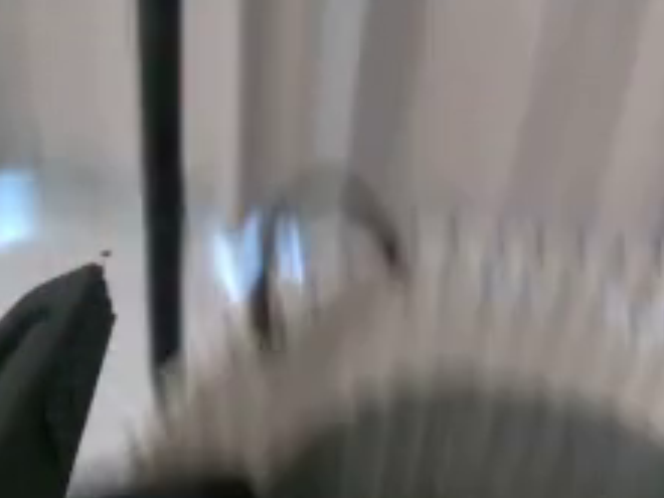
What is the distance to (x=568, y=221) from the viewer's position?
1.473m

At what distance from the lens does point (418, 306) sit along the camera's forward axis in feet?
2.490

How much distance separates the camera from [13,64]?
148.7cm

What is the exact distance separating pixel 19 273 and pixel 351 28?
56.9 centimetres

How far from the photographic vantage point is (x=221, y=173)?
4.884 ft

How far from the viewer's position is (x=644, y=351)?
2.568 ft

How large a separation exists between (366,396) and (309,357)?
105 mm

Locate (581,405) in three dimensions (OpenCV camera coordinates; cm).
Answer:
(21.3, 13.4, 81.5)

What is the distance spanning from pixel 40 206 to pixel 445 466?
35.70 inches

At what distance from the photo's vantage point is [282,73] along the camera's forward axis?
4.585ft

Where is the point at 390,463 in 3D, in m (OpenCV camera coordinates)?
(0.052, 0.188, 0.843)

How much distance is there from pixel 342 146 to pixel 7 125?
52.1 centimetres

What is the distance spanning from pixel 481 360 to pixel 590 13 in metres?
0.680

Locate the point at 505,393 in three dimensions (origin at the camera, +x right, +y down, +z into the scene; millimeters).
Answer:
(149, 124, 819)

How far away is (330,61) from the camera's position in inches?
53.73

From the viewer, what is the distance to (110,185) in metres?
1.570

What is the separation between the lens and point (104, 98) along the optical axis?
4.922 feet
